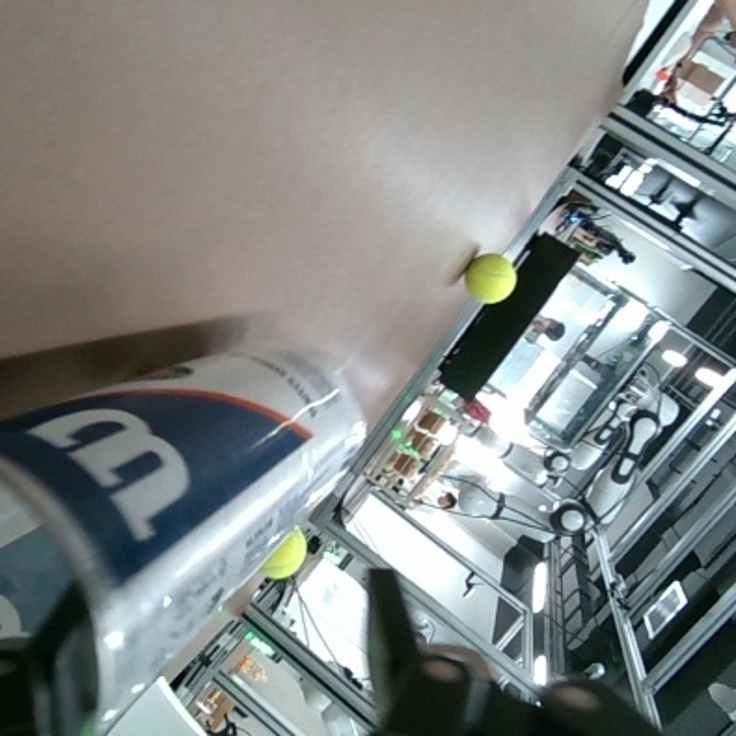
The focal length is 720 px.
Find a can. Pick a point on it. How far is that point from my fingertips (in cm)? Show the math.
Where the fingertips would meet: pixel (240, 629), depth ≈ 16.4 cm
Can: pixel (144, 492), depth ≈ 15.1 cm
Forward = object depth − fingertip depth = 15.1 − 16.4 = -1.3 cm
Right of the fingertips ≈ -1.9 cm
Down from the fingertips ≈ -3.4 cm
Total distance = √(forward² + right² + down²) = √((-1.3)² + (-1.9)² + (-3.4)²) = 4.1 cm
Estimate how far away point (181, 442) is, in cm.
17.1
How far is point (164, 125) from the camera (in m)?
0.170
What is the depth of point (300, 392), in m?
0.231
